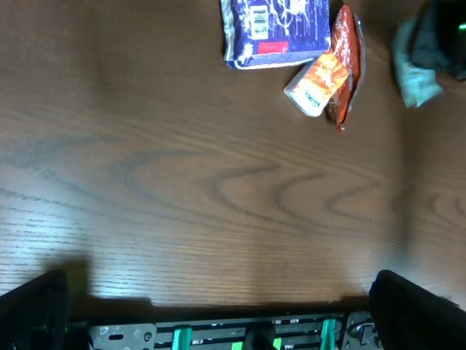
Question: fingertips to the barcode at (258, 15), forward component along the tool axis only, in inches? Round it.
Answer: About 12 inches.

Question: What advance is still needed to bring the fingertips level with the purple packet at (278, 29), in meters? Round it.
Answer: About 0.31 meters.

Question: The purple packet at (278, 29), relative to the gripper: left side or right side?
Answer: Right.

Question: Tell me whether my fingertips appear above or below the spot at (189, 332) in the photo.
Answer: Above.

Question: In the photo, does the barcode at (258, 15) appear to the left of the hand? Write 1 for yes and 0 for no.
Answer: 0

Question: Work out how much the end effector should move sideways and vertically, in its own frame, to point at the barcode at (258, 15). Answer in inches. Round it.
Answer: Right by 2 inches, up by 3 inches.

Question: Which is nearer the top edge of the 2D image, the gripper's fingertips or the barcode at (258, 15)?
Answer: The barcode at (258, 15).

